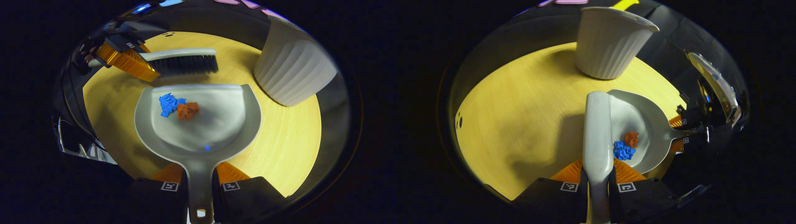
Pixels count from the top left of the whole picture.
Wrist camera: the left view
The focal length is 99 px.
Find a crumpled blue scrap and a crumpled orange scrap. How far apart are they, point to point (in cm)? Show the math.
Crumpled blue scrap: pixel (168, 104), depth: about 17.5 cm
Crumpled orange scrap: pixel (187, 110), depth: about 17.0 cm
Gap across the image: about 4.0 cm
Depth gap = 17.5 - 17.0 = 0.5 cm
Straight-line distance = sqrt(gap across the image^2 + depth gap^2) = sqrt(4.0^2 + 0.5^2) = 4.0 cm
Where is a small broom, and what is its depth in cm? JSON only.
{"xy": [183, 60], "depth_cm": 14.0}
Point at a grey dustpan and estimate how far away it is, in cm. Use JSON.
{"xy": [199, 137], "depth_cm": 15.7}
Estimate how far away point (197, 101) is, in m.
0.179
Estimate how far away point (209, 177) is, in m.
0.086
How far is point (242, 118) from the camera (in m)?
0.161
